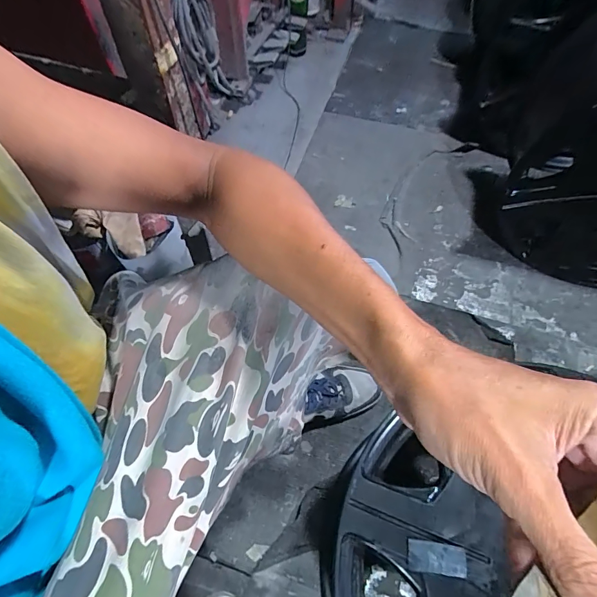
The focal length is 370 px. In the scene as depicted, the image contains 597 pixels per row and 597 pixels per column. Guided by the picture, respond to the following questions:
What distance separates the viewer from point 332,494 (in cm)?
66.0

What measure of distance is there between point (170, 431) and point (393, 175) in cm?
99.3

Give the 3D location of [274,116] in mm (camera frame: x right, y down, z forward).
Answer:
(-85, -628, 1285)

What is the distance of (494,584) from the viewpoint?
429 mm

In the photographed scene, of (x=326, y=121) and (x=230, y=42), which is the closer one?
(x=230, y=42)

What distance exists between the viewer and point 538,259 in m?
0.931

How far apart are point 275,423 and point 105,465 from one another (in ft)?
0.522

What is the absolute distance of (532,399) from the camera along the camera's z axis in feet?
0.518

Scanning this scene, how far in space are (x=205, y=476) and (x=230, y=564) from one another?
46.2 centimetres

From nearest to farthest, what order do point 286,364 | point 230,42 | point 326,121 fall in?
point 286,364
point 230,42
point 326,121

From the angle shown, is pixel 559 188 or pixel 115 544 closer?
pixel 115 544

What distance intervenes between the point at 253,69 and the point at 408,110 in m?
0.527

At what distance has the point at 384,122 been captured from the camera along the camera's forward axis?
47.98 inches

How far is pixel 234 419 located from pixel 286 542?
0.448m

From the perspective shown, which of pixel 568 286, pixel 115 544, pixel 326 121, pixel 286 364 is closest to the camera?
pixel 115 544

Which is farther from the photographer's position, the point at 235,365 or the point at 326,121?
the point at 326,121

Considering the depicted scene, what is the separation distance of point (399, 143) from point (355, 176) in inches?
8.16

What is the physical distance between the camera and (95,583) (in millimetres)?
245

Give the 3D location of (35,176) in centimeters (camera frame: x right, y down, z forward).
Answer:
(-15.3, -7.1, 21.5)

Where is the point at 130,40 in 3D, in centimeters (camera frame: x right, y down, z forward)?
(-17.6, -26.9, 38.9)

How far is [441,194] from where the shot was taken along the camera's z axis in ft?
3.455

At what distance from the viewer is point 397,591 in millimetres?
594

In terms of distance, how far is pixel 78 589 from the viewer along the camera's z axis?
0.804 feet
